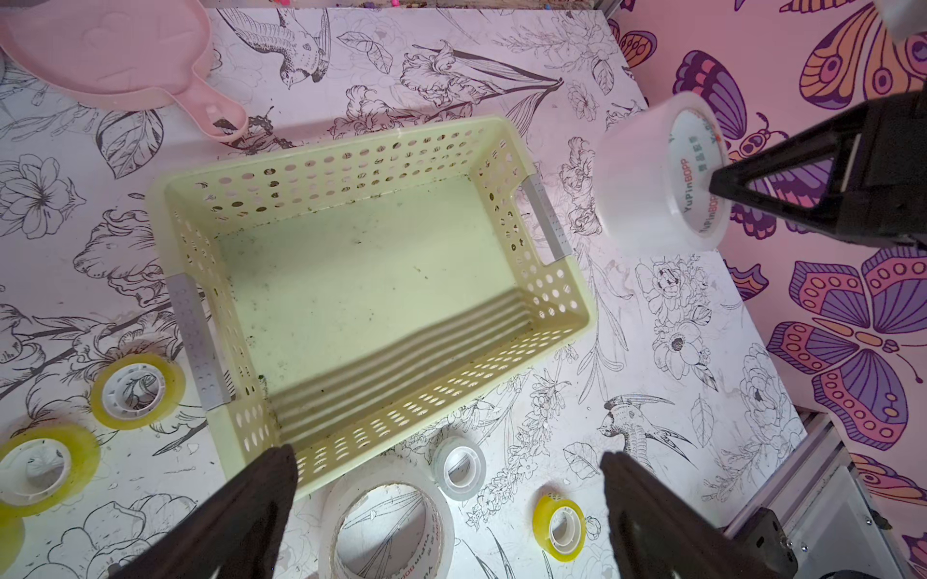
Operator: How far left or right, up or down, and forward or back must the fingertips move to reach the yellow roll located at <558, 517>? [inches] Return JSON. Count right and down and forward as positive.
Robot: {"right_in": 4.3, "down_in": 9.7, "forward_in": 4.9}
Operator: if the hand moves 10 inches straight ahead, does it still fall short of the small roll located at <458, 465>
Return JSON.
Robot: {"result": false}
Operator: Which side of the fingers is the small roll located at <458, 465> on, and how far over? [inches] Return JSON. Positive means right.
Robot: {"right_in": 0.4}
